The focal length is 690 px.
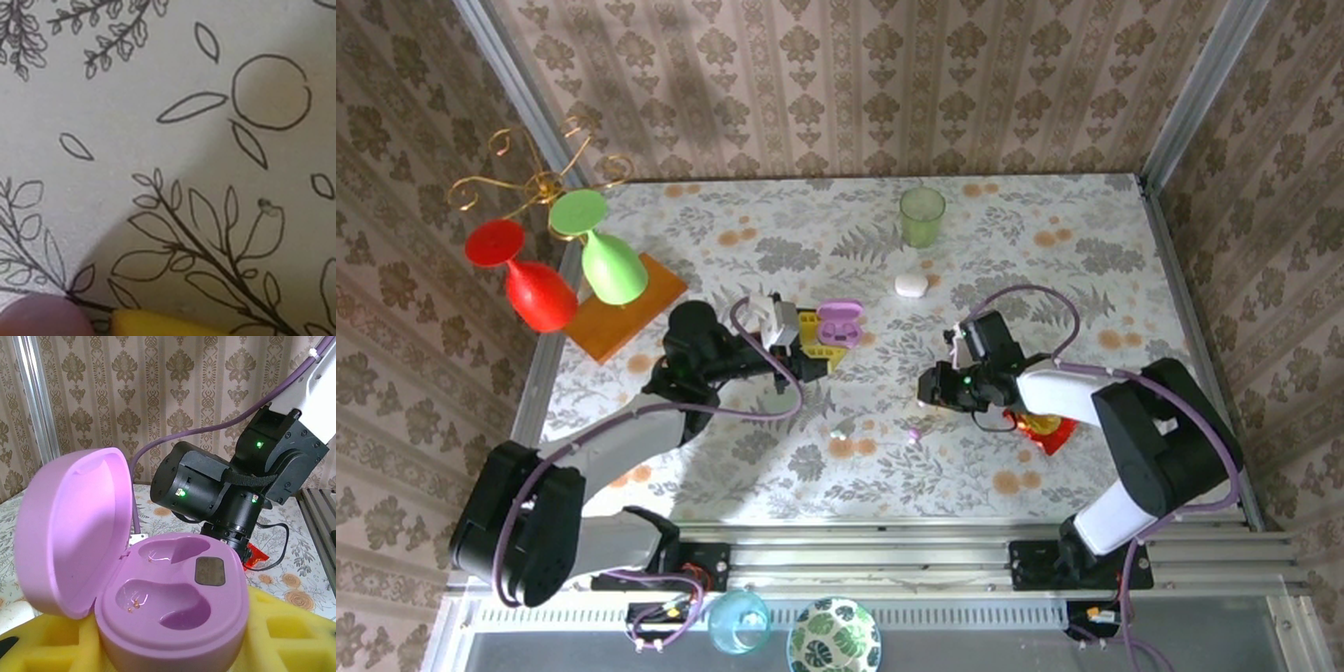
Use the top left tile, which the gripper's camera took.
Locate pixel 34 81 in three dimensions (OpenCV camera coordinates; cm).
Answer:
(-1.9, -1.2, 9.4)

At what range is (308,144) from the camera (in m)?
0.08

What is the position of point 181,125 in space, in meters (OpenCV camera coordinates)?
(0.001, -0.005, 0.086)

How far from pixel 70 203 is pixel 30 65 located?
0.02 meters

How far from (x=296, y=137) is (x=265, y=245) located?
1.4cm

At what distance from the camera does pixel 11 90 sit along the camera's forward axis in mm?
96

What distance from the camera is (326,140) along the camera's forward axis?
0.08m

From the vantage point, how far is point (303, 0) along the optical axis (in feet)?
0.25

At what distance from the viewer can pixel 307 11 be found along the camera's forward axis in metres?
0.08

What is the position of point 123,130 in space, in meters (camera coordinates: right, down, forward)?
(-0.006, -0.005, 0.090)

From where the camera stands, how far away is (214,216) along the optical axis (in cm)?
8.8

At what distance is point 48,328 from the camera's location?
0.09m

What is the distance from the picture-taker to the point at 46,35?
0.300 feet

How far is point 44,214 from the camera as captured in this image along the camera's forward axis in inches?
3.88

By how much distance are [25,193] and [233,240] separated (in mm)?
31

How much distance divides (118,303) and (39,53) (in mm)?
36
